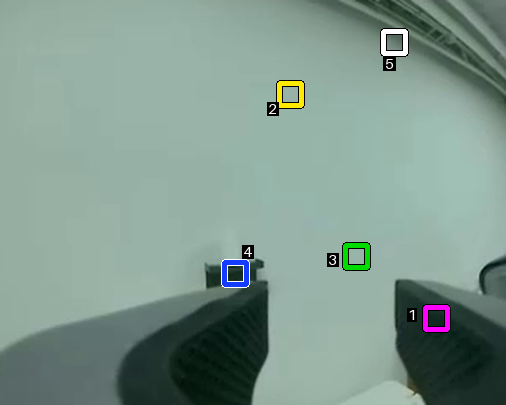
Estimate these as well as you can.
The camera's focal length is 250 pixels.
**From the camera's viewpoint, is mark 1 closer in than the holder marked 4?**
Yes

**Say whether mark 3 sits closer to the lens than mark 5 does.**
Yes

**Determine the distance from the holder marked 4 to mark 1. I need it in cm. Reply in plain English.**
The Euclidean distance from the holder marked 4 to mark 1 measures 71.9 centimeters.

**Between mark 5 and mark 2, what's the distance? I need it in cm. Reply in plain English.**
The distance separating mark 5 and mark 2 is roughly 106.9 centimeters.

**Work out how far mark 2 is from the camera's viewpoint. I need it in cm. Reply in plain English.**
From the viewpoint of this photo, mark 2 is 99.6 centimeters away.

